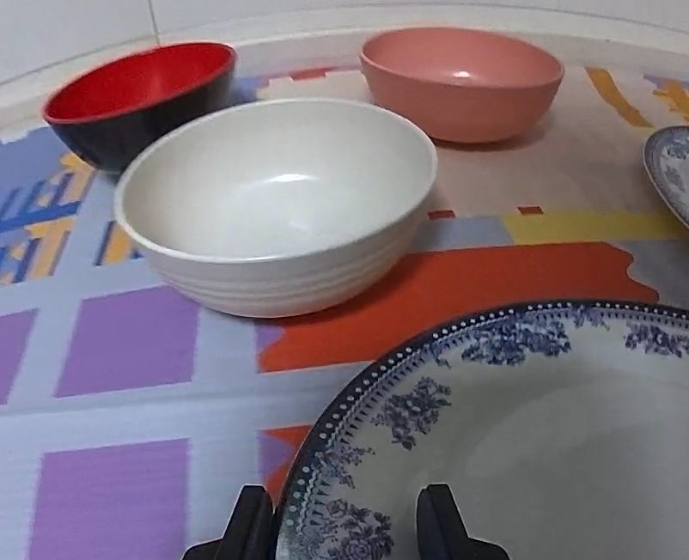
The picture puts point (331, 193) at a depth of 242 millimeters.
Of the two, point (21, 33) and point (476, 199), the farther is point (21, 33).
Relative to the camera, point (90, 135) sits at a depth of 240 millimeters.
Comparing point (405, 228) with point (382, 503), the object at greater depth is point (405, 228).
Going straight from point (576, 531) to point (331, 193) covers 176 millimeters.
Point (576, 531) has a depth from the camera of 117 millimeters.
